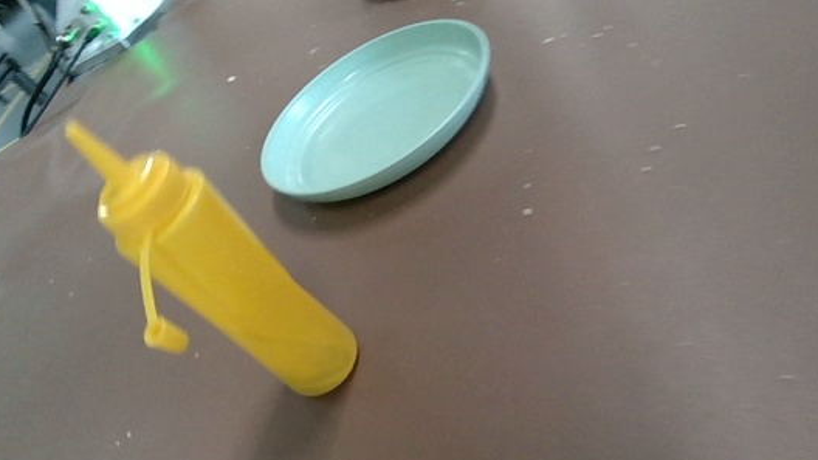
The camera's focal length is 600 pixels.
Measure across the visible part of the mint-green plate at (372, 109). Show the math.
Actual size ≈ 19.4 cm
Edge pixels: (270, 185), (488, 40)
Size in pixels = √((488 − 270)² + (185 − 40)²) = 262 px
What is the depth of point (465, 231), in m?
0.364
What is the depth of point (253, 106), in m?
0.636
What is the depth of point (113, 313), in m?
0.506
